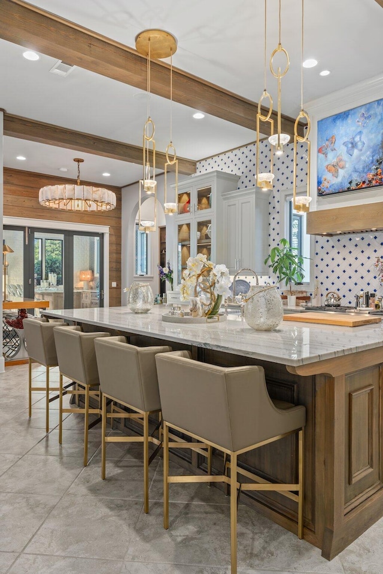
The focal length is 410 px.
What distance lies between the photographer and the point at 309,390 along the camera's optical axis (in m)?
1.78

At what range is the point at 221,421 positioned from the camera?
5.12 ft

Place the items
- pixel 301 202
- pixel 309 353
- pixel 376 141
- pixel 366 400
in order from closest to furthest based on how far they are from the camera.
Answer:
pixel 309 353 → pixel 366 400 → pixel 301 202 → pixel 376 141

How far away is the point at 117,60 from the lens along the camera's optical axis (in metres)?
3.36

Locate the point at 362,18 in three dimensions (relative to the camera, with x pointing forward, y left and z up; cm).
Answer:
(302, -126, 199)

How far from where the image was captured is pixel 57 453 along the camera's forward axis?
2701mm

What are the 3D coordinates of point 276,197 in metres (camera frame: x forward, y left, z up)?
(5.34, -1.12, 1.17)

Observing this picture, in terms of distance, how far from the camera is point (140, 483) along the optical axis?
7.56ft

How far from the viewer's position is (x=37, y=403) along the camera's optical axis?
3.82m

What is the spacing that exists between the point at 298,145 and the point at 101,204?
2915mm

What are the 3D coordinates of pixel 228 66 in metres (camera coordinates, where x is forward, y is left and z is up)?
(3.69, -0.34, 2.00)

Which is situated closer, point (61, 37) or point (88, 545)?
point (88, 545)

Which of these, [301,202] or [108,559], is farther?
[301,202]

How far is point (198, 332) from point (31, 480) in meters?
1.30

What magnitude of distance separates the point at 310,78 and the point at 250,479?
361cm

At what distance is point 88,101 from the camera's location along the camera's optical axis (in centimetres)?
446

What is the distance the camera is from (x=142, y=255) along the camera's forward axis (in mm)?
8789

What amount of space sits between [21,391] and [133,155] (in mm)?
3662

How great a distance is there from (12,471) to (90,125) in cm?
417

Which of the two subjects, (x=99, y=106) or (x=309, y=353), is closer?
(x=309, y=353)

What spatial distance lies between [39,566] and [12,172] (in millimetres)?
6924

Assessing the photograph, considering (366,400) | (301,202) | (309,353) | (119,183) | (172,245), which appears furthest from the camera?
(119,183)

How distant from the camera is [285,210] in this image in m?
5.27
